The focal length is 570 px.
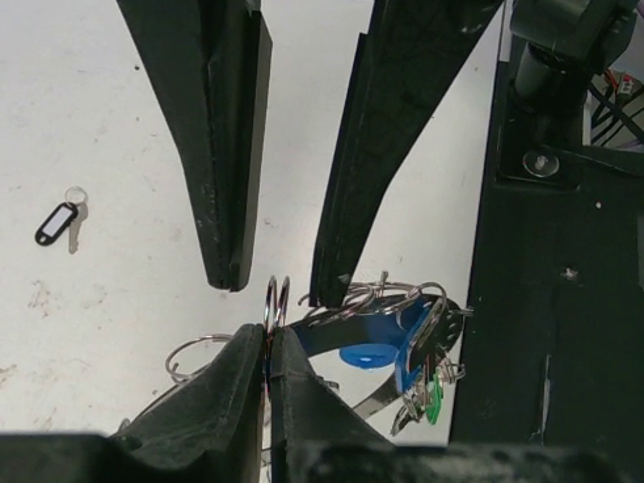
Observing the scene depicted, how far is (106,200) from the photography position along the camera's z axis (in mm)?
519

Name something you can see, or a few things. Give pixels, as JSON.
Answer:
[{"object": "keyring", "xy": [272, 301]}]

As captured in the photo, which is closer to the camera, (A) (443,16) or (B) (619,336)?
(A) (443,16)

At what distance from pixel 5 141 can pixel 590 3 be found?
53.0 centimetres

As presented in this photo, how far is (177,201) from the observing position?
20.25 inches

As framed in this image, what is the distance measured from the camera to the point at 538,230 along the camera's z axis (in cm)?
48.2

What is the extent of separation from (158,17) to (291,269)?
38.5 cm

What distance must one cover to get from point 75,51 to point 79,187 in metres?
0.186

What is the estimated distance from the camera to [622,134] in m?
0.532

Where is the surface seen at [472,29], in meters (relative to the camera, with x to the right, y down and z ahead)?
(0.024, -0.034, 0.094)

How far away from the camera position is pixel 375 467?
0.032 meters

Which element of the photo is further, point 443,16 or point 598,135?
point 598,135

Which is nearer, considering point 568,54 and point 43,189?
point 568,54

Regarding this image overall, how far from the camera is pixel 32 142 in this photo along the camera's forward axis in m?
0.557

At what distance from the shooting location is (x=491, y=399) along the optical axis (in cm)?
41.4

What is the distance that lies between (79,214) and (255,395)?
45.7 cm

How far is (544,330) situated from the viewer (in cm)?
43.8

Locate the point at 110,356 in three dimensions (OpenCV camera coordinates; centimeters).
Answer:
(-17.0, 9.3, 44.3)
